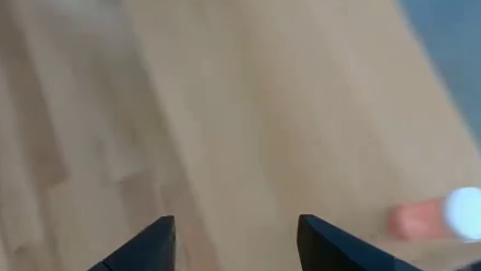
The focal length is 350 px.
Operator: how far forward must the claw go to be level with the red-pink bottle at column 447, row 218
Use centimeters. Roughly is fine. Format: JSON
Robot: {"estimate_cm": 6}
